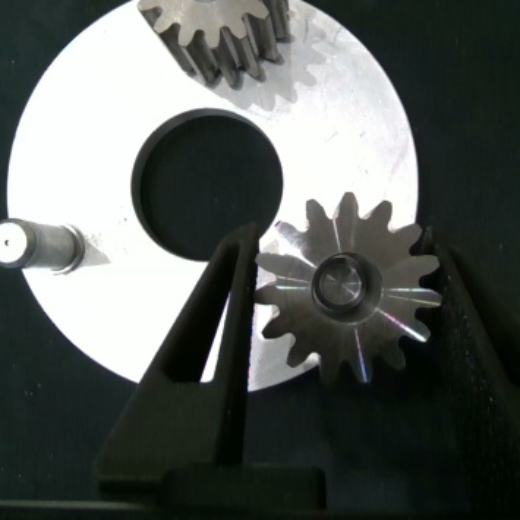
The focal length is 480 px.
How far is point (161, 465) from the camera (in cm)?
6.6
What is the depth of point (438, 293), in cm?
10.7
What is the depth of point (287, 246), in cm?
10.9
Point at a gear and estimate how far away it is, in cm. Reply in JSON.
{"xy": [347, 293], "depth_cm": 10.8}
